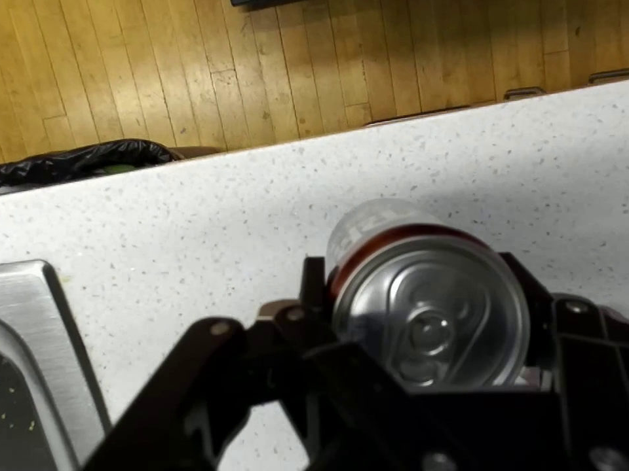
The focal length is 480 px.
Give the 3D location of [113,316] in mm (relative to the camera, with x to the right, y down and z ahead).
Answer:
(-132, 53, 315)

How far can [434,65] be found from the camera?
1047 millimetres

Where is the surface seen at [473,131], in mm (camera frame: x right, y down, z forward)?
(95, -62, 288)

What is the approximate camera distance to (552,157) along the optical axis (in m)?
0.292

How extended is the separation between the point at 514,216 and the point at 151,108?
99.7 centimetres

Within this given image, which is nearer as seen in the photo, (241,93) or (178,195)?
(178,195)

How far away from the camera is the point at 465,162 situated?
0.293m

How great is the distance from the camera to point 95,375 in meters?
0.325

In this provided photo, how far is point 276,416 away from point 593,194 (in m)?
0.254

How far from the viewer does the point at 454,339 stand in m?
0.146

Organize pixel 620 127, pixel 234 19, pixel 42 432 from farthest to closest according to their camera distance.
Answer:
pixel 234 19 > pixel 42 432 > pixel 620 127

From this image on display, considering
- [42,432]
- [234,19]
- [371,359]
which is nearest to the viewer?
[371,359]

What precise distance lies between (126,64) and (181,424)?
1.163m

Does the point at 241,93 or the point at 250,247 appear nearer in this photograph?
the point at 250,247

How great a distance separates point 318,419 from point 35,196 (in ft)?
0.866

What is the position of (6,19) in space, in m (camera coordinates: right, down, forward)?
(-0.696, -0.488, 1.093)

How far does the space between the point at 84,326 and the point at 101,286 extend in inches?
1.20

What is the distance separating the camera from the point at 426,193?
29.8 cm

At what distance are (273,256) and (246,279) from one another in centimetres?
2.3

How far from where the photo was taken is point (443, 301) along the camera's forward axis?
5.68 inches

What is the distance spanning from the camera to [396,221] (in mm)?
160

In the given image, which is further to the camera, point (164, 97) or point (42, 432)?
point (164, 97)

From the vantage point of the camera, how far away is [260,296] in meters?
0.314
